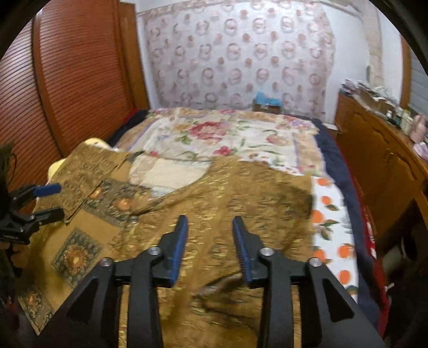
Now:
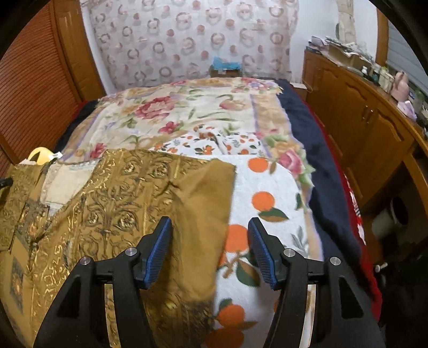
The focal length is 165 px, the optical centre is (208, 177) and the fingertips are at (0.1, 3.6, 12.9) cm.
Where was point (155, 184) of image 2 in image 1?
[265, 185]
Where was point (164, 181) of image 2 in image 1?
[272, 185]
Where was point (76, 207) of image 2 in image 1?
[197, 192]
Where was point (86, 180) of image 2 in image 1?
[200, 174]
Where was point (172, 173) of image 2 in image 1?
[276, 180]
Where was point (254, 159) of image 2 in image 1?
[319, 178]
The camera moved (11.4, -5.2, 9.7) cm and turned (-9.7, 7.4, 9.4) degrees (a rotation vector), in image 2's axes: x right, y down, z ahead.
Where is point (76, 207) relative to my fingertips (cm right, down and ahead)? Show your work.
In image 1: (197, 192)
Lens distortion: too large to triangulate
Depth by eye: about 15.3 cm
Right of the camera: about -16.4 cm
Down from the camera: about 3.7 cm
From the fingertips = (right, down, depth) - fingertips = (-16.4, 3.7, 15.3) - (0.1, 3.6, 12.9) = (-16.5, 0.1, 2.4) cm
Would the fingertips close on that exact spot? no
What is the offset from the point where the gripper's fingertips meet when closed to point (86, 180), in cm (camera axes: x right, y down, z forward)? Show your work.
In image 1: (200, 174)
Lens distortion: too large to triangulate
Depth by eye: about 18.3 cm
Right of the camera: about -17.1 cm
Down from the camera: about 0.4 cm
From the fingertips = (right, down, depth) - fingertips = (-17.1, 0.4, 18.3) - (0.1, 3.6, 12.9) = (-17.2, -3.2, 5.4) cm
Would the fingertips close on that exact spot? no
